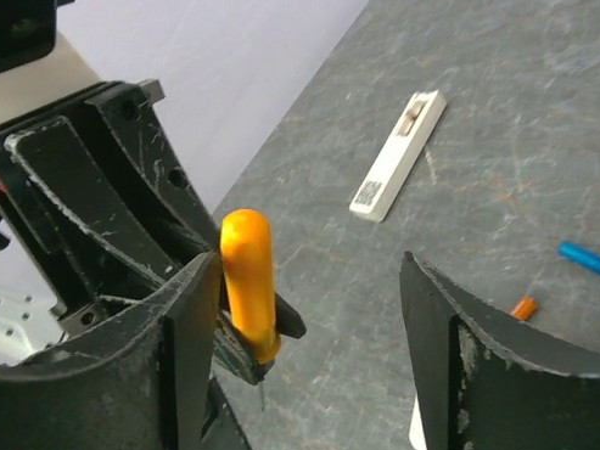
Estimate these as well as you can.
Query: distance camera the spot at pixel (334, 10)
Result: 83.6 cm
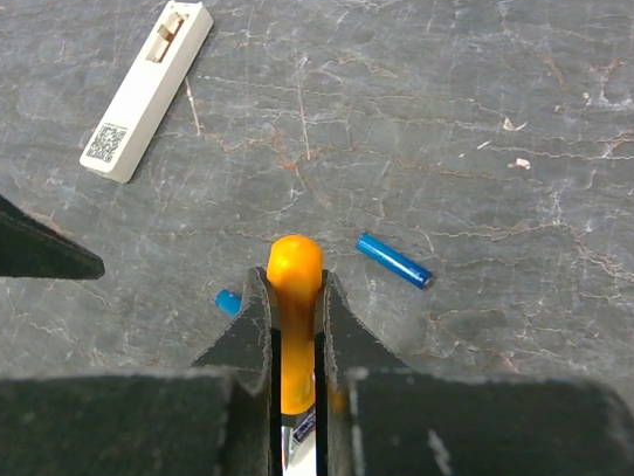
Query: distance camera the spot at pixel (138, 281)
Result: 29.4 cm
